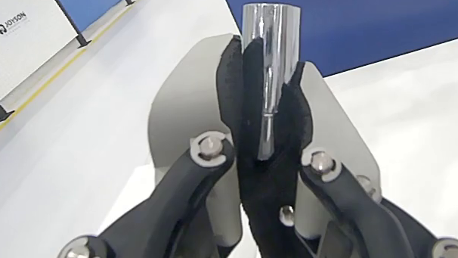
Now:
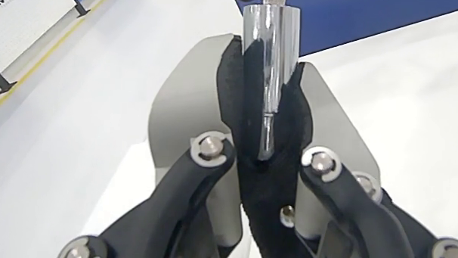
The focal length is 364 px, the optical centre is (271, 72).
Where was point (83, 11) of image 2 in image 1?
[84, 42]
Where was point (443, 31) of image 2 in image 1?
[437, 59]
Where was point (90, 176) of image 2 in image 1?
[85, 207]
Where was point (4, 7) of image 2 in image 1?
[6, 36]
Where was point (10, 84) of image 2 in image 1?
[8, 113]
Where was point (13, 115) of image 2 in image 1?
[9, 144]
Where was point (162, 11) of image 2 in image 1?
[162, 43]
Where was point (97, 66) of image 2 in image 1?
[96, 96]
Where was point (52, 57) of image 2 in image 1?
[51, 86]
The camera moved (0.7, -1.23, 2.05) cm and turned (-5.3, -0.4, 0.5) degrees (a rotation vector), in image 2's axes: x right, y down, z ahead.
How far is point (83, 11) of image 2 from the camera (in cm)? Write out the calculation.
Match in image 1: (84, 42)
Lens distortion: small
With the camera's turn undone = (84, 42) rotated by (5.3, 0.4, -0.5) degrees = (85, 10)
Shift in x = 85 - 83 = 2 px, too small to triangulate
Depth ≈ 427.5 cm
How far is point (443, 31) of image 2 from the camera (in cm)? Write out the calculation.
Match in image 1: (437, 59)
Lens distortion: small
With the camera's turn undone = (437, 59) rotated by (5.3, 0.4, -0.5) degrees = (441, 23)
Shift in y = 23 - 31 = -8 px, too small to triangulate
Depth ≈ 54.3 cm
